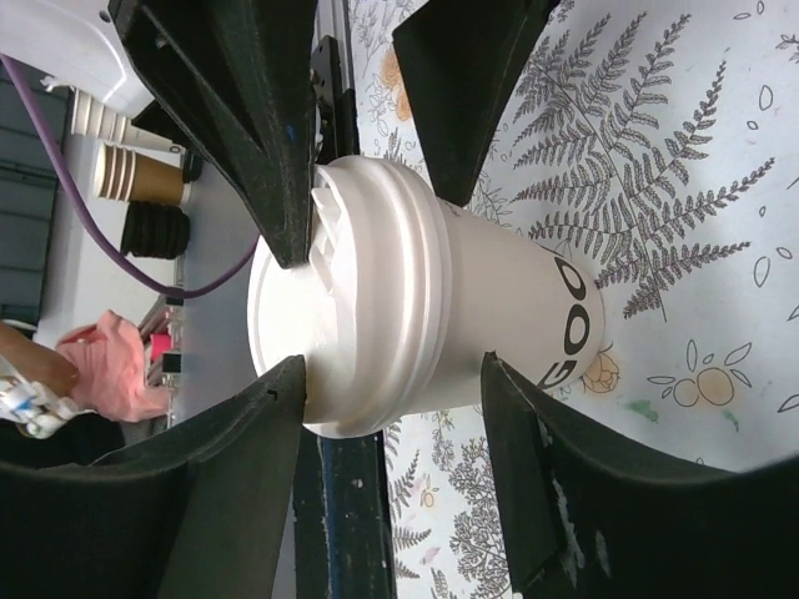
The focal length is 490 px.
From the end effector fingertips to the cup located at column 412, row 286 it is 3.6 cm.
